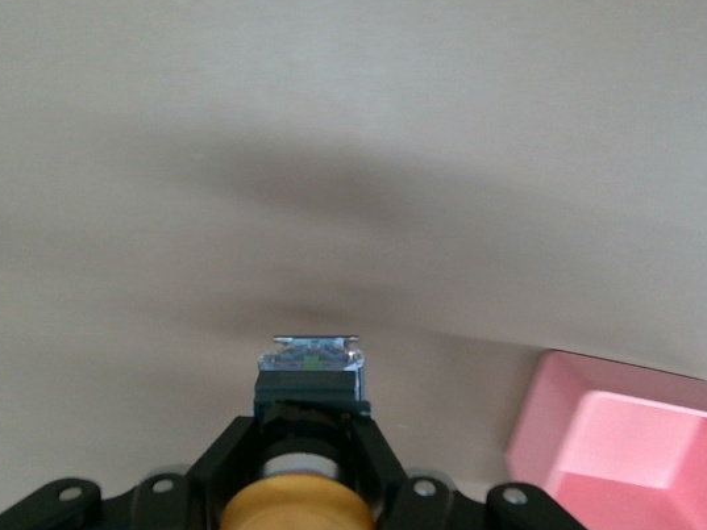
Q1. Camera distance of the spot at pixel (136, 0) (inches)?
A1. The camera is 11.1 in from the spot at pixel (136, 0).

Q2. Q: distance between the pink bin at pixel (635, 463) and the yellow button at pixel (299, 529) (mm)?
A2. It's about 356 mm.

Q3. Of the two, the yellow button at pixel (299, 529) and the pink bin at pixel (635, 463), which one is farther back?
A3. My answer is the pink bin.

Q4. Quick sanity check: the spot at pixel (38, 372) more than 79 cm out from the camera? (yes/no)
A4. no

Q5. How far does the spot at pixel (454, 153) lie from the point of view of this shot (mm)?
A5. 314 mm.

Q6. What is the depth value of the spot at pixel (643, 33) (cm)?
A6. Close to 29.9 cm.

